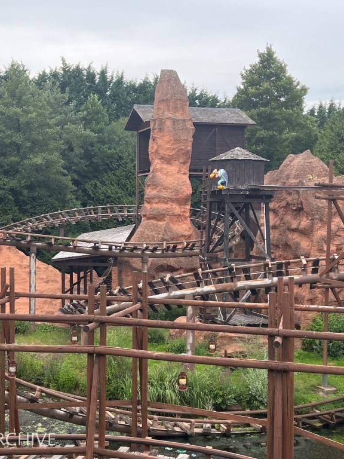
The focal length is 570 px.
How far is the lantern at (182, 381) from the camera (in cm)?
957.8
